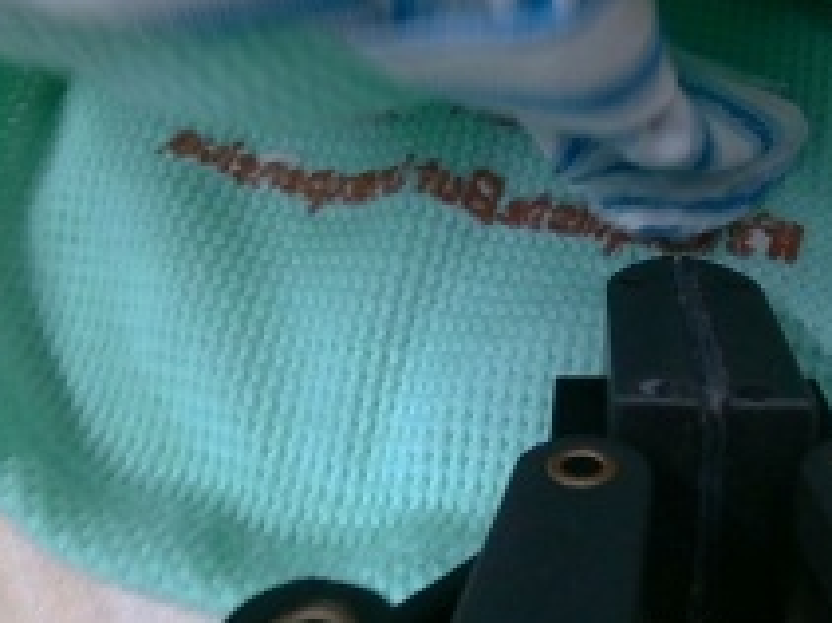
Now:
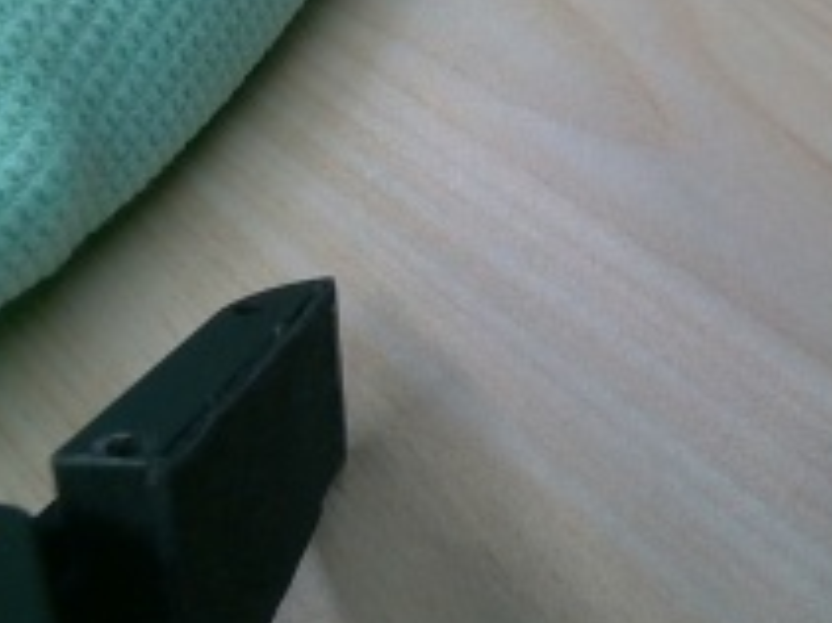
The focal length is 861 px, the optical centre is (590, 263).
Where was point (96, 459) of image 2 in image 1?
on the gripper
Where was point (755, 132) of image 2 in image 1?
out of view
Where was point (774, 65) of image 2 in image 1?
out of view
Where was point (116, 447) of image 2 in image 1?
on the gripper
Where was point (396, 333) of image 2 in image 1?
out of view
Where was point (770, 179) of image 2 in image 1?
out of view
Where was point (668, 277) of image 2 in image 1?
out of view
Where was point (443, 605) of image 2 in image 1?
out of view
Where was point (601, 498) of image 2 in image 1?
out of view
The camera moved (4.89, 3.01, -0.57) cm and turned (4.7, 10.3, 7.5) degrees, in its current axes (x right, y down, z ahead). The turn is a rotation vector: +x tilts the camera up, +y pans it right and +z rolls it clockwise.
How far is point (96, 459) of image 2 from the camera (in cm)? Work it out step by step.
Match in image 1: it moves with the camera, so can't triangulate
Depth by eye ≈ 5.8 cm
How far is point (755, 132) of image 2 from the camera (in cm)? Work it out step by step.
Match in image 1: out of view, so can't triangulate
Depth by eye ≈ 12.6 cm
